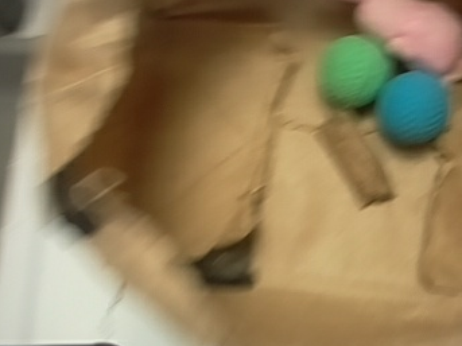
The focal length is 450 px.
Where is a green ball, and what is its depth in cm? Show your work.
Location: (357, 67)
Opposite edges: (328, 102), (375, 42)
Size in the image = sqrt((375 - 328)^2 + (102 - 42)^2) = 76 px
Physical size: about 4.1 cm
Depth = focal length * physical size / size in the image = 450 * 4.1 / 76 = 24.3 cm
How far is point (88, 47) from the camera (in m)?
0.179
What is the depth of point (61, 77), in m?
0.181
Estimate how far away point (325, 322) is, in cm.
22.3
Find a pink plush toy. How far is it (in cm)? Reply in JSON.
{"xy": [420, 31], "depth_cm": 23.5}
